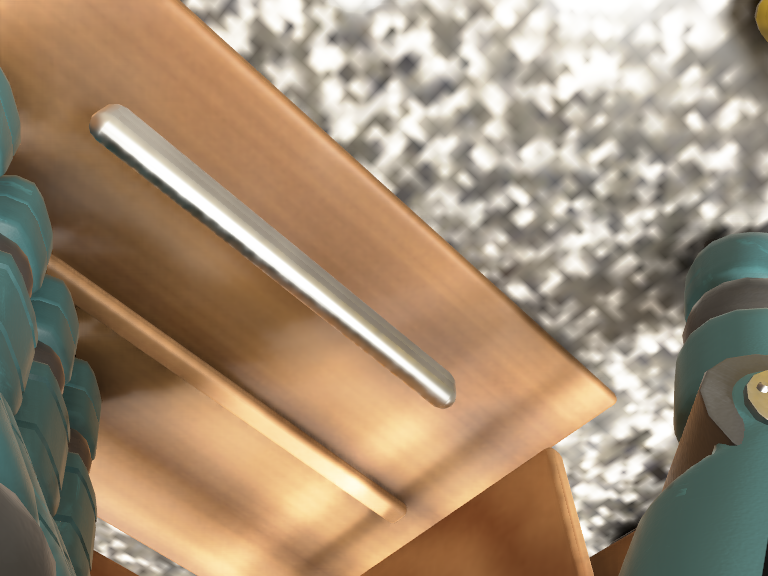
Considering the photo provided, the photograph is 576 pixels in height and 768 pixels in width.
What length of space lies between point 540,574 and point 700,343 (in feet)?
0.206

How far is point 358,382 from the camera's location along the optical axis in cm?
20.2

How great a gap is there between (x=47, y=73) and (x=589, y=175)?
0.444 ft

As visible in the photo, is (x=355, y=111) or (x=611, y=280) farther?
(x=611, y=280)

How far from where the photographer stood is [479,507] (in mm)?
184

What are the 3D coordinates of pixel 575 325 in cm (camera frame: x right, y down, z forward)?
(5.5, 1.1, 19.3)

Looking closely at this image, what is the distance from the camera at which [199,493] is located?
0.746ft

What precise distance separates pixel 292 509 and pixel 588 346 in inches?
4.47

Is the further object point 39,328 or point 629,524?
point 629,524

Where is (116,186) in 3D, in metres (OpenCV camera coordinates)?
(-0.069, -0.026, 0.174)

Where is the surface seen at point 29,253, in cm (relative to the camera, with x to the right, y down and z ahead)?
(-7.9, -0.8, 15.0)

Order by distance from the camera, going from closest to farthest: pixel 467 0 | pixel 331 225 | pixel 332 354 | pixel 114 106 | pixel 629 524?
pixel 114 106
pixel 467 0
pixel 331 225
pixel 332 354
pixel 629 524

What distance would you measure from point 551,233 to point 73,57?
12.6 centimetres

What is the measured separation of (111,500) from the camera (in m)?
0.231

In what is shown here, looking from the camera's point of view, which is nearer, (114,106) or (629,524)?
(114,106)

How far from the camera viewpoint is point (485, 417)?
0.677 ft

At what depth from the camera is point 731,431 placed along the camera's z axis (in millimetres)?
106

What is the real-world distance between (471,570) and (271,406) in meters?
0.077

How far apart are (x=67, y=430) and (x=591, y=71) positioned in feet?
0.485

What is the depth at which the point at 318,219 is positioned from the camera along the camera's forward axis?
0.176m

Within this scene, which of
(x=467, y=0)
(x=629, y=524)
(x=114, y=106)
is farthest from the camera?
(x=629, y=524)

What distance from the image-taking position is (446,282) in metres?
0.184

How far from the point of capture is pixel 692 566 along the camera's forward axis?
0.088 m
